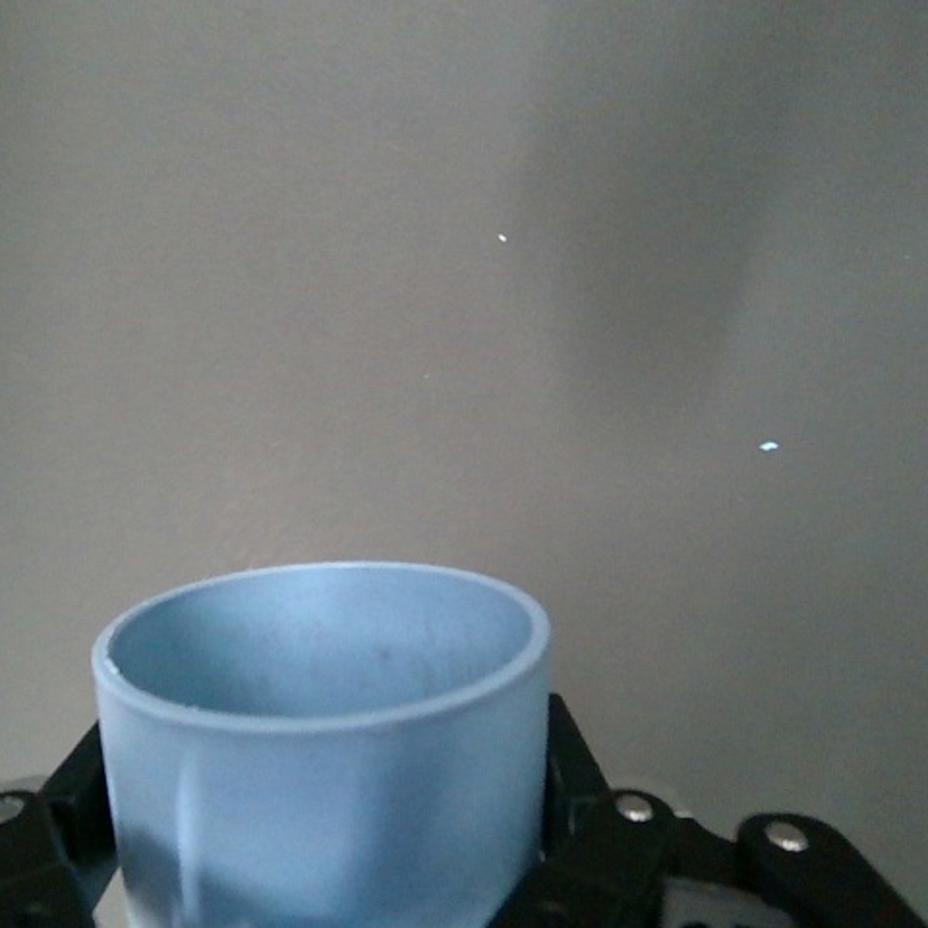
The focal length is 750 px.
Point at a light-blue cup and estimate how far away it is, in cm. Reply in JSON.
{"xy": [323, 729], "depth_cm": 9.5}
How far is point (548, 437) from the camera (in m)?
0.36
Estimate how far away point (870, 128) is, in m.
0.31
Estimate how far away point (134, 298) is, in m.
0.37
